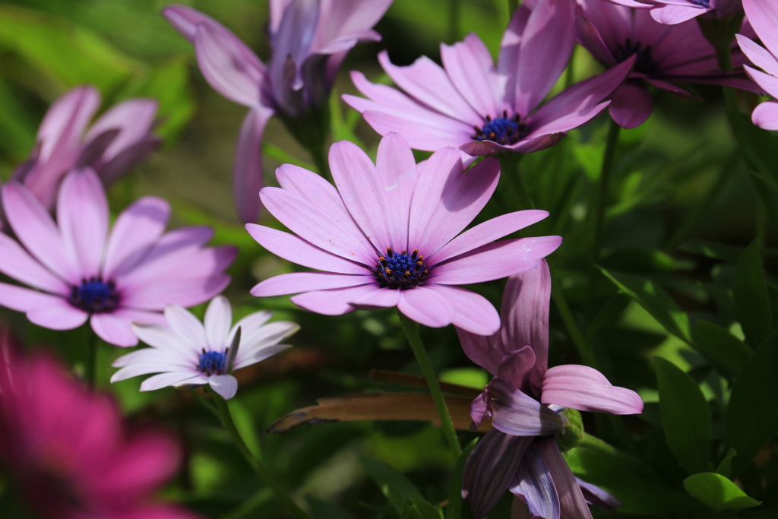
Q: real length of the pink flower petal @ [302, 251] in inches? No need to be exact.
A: 1 inch.
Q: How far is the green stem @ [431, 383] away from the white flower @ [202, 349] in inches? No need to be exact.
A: 2 inches.
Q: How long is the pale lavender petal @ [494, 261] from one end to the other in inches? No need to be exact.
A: 1 inch.
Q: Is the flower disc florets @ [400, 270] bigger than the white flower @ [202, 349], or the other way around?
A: The white flower.
